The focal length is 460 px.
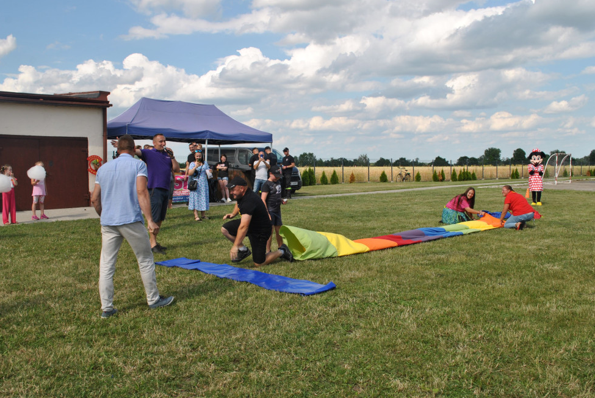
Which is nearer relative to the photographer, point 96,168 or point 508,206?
point 508,206

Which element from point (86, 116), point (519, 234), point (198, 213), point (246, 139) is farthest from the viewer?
point (246, 139)

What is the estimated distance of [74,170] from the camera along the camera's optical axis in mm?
15185

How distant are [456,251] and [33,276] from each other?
641 centimetres

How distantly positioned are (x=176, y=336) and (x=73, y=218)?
9675 millimetres

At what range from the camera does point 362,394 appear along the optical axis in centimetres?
312

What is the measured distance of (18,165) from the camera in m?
14.2

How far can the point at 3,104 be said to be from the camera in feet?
45.9

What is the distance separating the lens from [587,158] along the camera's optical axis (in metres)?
62.0

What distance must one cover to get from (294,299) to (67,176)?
1255 centimetres

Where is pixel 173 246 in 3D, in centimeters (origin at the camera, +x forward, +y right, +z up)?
(852, -228, -87)

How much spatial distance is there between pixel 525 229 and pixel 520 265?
3904 millimetres

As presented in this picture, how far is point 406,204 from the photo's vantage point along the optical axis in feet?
53.8

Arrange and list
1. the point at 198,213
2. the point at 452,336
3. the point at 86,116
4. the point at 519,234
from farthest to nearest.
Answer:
the point at 86,116 → the point at 198,213 → the point at 519,234 → the point at 452,336

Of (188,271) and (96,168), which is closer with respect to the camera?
(188,271)

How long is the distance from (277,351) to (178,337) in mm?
952

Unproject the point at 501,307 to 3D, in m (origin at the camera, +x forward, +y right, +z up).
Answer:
(4.78, 2.10, -1.12)

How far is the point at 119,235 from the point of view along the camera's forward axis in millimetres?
4705

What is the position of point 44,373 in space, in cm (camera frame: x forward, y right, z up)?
(346, -189, -131)

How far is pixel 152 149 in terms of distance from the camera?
8272 mm

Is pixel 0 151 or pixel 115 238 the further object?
pixel 0 151

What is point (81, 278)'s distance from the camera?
6.23m

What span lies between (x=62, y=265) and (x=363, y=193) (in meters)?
16.8
